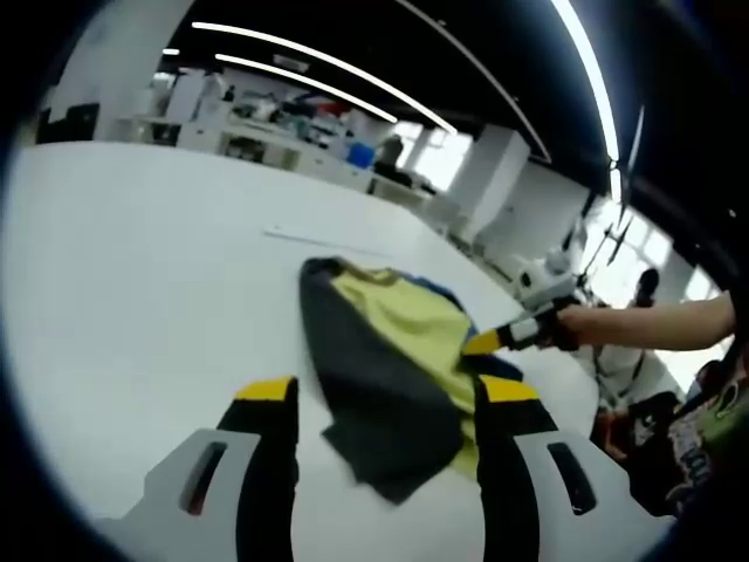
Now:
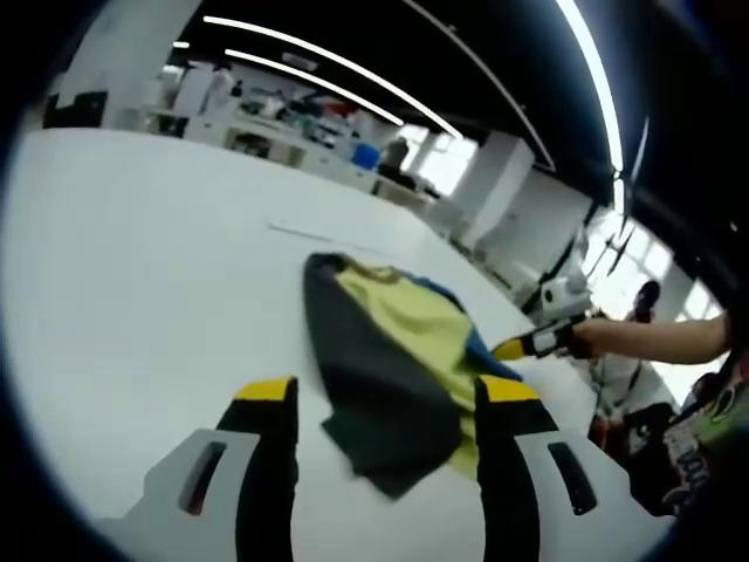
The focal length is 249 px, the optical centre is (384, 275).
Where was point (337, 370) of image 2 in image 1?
[335, 377]
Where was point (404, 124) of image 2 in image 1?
[398, 121]
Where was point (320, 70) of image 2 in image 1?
[311, 71]
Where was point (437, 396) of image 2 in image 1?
[436, 399]
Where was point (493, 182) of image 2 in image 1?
[489, 176]
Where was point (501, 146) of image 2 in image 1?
[496, 140]
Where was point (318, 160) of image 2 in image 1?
[313, 161]
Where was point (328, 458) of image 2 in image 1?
[329, 465]
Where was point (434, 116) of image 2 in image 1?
[428, 112]
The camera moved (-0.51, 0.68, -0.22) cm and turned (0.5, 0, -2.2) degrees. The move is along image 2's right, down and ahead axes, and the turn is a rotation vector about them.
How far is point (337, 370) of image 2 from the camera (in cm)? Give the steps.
In image 1: (335, 377)
Lens distortion: too large to triangulate
Estimated depth ≈ 20.4 cm
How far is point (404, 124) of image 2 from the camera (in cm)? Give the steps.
In image 1: (398, 121)
Lens distortion: too large to triangulate
Estimated depth ≈ 590.8 cm
